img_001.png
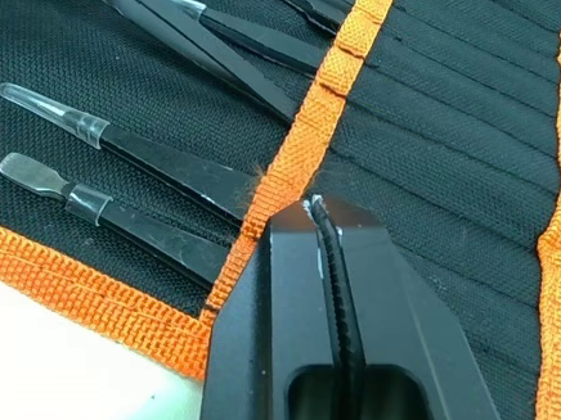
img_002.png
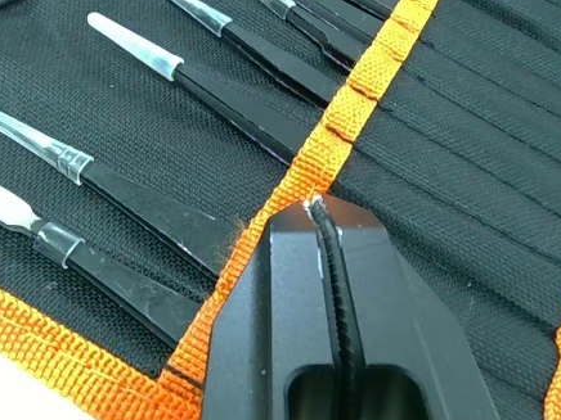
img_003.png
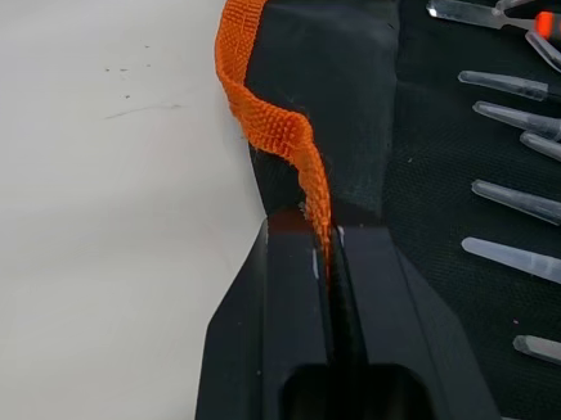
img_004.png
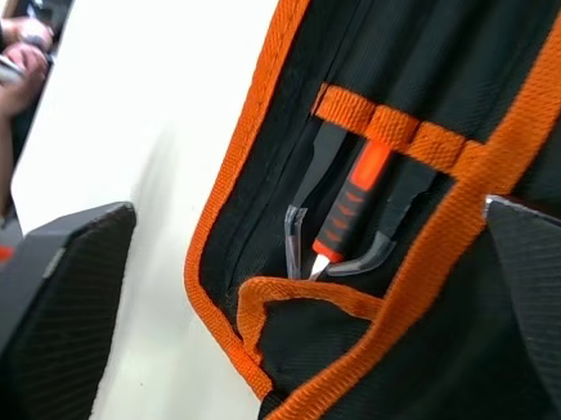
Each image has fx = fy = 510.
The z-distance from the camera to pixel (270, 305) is 0.152 m.
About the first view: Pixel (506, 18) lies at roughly 0.168 m from the camera.
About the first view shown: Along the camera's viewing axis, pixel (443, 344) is 0.063 m out.
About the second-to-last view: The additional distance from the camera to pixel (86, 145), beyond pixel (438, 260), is 0.020 m.
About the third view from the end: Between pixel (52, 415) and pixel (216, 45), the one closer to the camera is pixel (52, 415).
